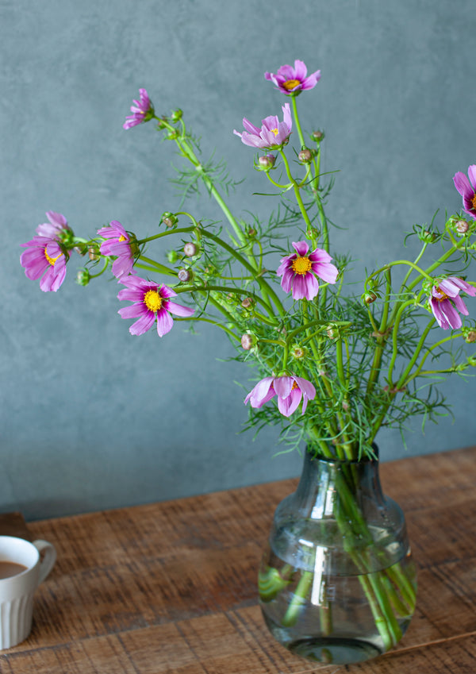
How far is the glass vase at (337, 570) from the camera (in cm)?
77.0
